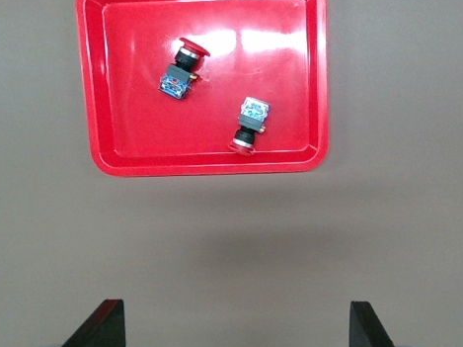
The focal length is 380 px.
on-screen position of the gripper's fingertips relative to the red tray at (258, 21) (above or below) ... below
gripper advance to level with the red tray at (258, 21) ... 387 mm
